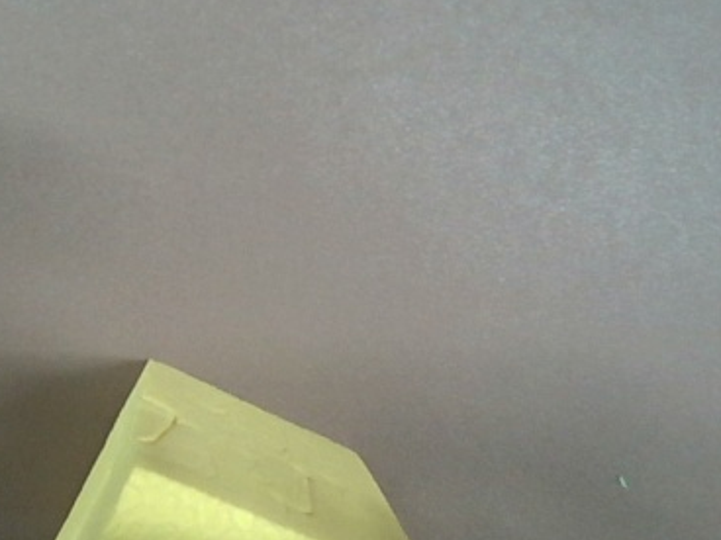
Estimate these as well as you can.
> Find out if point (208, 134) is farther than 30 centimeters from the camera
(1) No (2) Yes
1
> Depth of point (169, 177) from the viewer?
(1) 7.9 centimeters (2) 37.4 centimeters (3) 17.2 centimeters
3
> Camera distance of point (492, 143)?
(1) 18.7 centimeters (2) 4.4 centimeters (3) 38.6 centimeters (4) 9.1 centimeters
1
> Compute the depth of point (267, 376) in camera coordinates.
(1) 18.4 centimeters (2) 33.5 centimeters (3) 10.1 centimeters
1
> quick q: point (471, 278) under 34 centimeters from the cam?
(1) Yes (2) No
1
